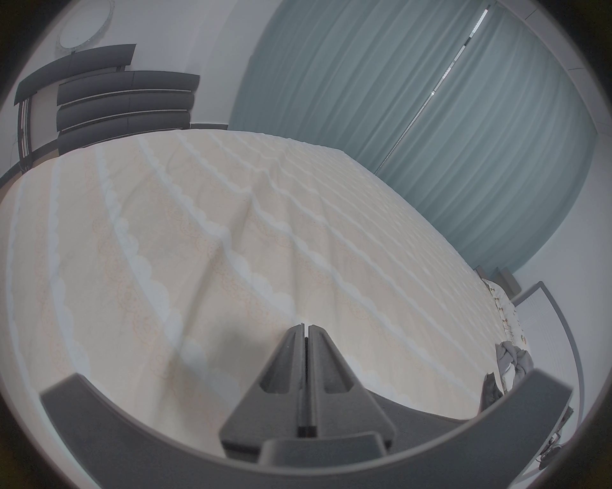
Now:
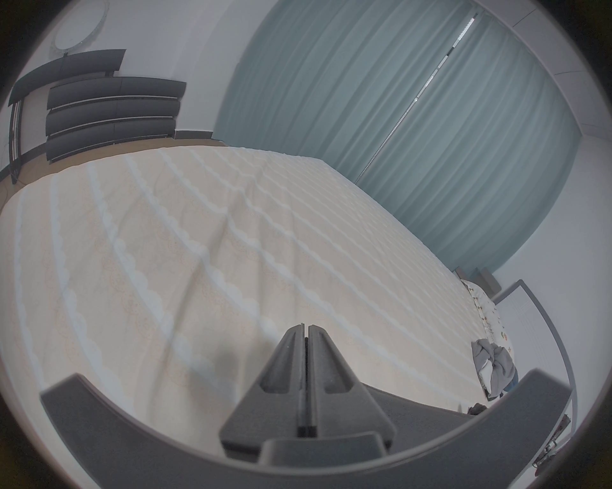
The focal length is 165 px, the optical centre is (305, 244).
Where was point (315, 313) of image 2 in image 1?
[357, 310]
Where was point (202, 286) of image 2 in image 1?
[221, 276]
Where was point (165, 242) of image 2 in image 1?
[177, 223]
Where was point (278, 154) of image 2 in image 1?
[299, 142]
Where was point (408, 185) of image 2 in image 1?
[430, 178]
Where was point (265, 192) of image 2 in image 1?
[291, 176]
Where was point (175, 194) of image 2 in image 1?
[191, 173]
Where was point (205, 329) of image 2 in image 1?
[226, 332]
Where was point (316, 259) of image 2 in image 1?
[351, 248]
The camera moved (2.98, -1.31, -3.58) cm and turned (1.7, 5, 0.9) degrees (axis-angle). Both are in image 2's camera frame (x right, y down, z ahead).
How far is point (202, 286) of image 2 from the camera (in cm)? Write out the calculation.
In image 1: (221, 276)
Lens distortion: too large to triangulate
Depth ≈ 15.7 cm
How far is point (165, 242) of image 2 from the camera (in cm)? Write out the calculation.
In image 1: (177, 223)
Lens distortion: too large to triangulate
Depth ≈ 16.4 cm
